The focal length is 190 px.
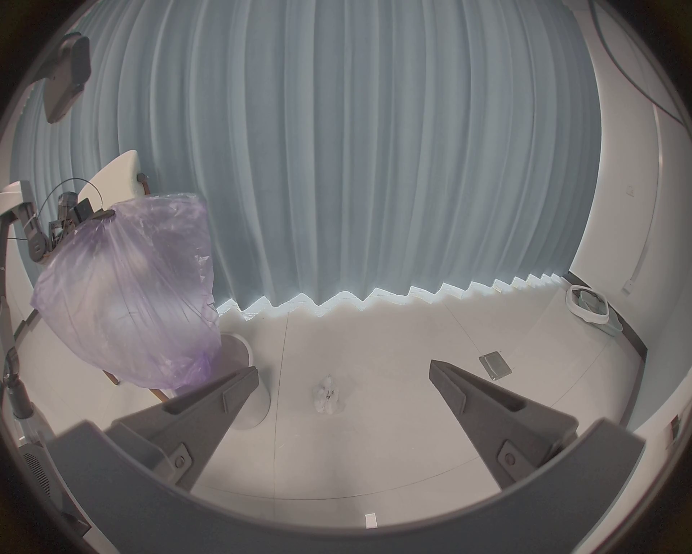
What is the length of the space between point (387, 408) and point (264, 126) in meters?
0.99

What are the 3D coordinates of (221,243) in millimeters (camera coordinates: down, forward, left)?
(-135, 647, 490)

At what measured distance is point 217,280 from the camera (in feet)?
2.64

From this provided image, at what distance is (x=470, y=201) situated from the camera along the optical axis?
0.70m

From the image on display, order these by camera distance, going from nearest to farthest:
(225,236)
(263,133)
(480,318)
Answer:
(263,133) < (225,236) < (480,318)

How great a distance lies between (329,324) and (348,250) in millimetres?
337

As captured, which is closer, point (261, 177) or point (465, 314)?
point (261, 177)

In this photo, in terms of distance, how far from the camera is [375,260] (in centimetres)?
83.5

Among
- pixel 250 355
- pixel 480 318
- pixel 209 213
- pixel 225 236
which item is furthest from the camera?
pixel 480 318

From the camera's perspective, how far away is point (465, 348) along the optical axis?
2.153 ft

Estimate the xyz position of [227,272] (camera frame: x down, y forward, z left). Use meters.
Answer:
(-0.022, 0.704, 0.498)

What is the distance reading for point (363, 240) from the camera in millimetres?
755

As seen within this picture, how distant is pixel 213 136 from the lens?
0.47 m

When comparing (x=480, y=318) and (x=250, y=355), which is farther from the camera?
(x=480, y=318)

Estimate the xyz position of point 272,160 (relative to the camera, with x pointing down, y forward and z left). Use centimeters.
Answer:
(-41.2, 56.6, 25.7)

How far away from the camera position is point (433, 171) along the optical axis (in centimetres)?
63.0

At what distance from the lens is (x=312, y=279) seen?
0.81m

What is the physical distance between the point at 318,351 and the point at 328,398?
0.23 meters

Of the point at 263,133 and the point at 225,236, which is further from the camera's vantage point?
the point at 225,236

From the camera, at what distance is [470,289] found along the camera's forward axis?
0.98 m

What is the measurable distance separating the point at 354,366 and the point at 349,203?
0.62 m

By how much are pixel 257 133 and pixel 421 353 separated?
97.7cm

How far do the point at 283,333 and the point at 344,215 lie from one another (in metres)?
0.56
